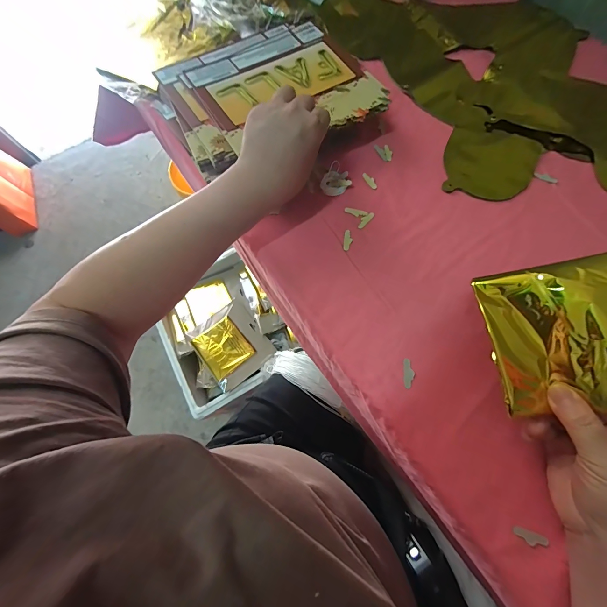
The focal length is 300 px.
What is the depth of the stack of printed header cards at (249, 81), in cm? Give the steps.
Opposite edges: (192, 157), (379, 82)
Physical span ≈ 24.4 cm
Span in pixels = √((379 - 192)² + (157 - 82)²) = 201 px
Depth = focal length × physical span / span in pixels = 300 × 24.4 / 201 = 36.4 cm
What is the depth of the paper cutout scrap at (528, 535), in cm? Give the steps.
Opposite edges: (512, 530), (549, 545)
Physical span ≈ 3.1 cm
Span in pixels = √((549 - 512)² + (545 - 530)²) = 40 px
Depth = focal length × physical span / span in pixels = 300 × 3.1 / 40 = 23.2 cm
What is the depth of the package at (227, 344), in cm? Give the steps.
Opposite edges: (207, 328), (236, 369)
Physical span ≈ 13.2 cm
Span in pixels = √((236 - 207)² + (369 - 328)²) = 50 px
Depth = focal length × physical span / span in pixels = 300 × 13.2 / 50 = 79.2 cm
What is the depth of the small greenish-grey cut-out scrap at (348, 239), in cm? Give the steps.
Opposite edges: (349, 230), (346, 251)
Physical span ≈ 2.4 cm
Span in pixels = √((349 - 346)² + (251 - 230)²) = 21 px
Depth = focal length × physical span / span in pixels = 300 × 2.4 / 21 = 34.3 cm
